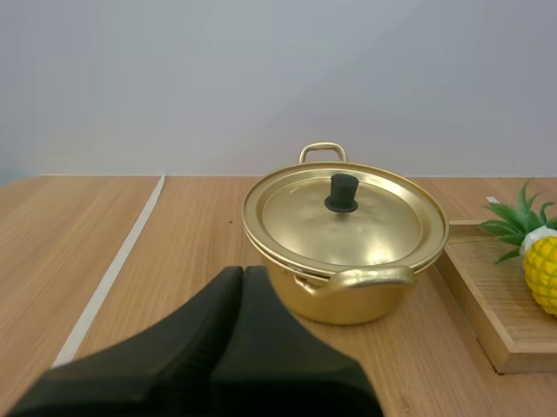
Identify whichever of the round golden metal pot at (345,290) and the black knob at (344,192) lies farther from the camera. Probably the black knob.
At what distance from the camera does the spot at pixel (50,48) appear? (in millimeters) Somewhere near 400 mm.
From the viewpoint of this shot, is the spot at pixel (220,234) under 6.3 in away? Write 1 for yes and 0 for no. 0
